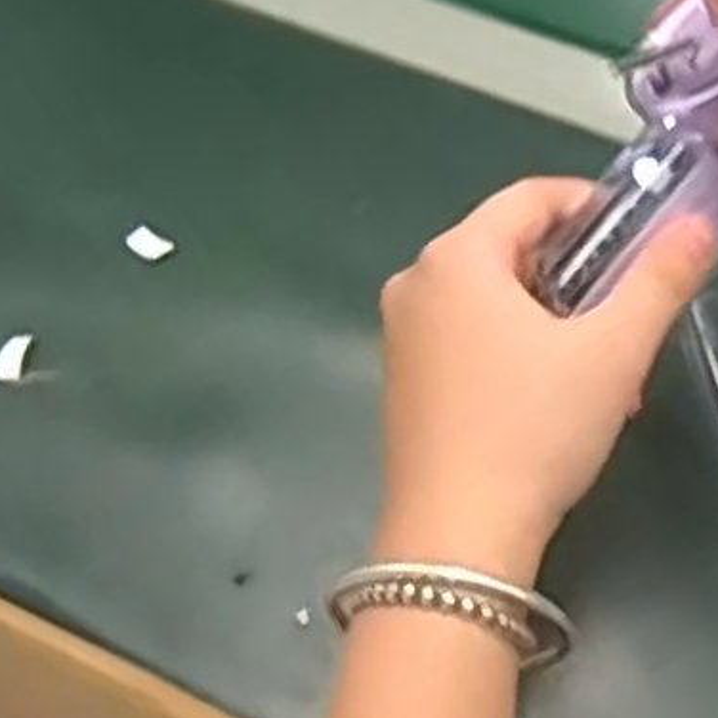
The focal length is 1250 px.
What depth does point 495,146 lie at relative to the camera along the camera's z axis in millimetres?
553

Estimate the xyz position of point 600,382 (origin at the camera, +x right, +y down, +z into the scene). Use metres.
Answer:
(0.064, 0.006, 0.334)

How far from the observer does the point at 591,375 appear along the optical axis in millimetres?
334

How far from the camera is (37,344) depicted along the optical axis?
1.671ft

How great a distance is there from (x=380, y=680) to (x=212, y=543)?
171 millimetres

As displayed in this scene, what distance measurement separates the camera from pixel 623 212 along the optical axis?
36.4 cm

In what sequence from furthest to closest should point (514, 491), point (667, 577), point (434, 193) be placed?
point (434, 193) → point (667, 577) → point (514, 491)

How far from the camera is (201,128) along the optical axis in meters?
0.58

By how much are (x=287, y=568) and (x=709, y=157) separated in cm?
21.0

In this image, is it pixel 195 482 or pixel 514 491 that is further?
pixel 195 482

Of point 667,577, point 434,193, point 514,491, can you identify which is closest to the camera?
point 514,491

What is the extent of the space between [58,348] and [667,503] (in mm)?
247

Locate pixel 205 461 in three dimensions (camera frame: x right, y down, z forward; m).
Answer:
(-0.058, 0.038, 0.481)

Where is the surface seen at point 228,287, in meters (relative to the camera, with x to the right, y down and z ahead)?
(-0.055, -0.030, 0.520)

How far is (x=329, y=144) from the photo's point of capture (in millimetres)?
574

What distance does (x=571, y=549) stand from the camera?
47.1 cm

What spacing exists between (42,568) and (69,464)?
41 mm

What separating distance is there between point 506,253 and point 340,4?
1.032 feet

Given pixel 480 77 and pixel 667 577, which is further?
pixel 480 77

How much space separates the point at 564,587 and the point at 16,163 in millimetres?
302

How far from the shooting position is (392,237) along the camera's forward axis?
1.740ft

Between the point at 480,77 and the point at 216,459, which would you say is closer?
the point at 216,459

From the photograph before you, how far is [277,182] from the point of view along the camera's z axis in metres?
0.56
